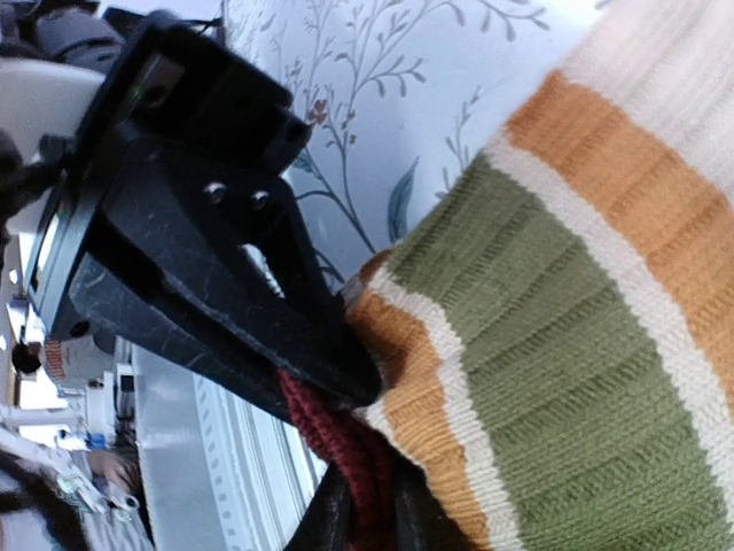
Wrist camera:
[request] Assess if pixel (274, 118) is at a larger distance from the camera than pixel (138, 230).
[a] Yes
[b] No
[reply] [a] Yes
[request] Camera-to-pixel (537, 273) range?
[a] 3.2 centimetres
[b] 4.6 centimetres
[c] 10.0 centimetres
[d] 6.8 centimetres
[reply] [d] 6.8 centimetres
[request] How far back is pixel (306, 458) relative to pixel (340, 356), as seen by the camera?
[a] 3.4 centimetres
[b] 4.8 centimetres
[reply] [b] 4.8 centimetres
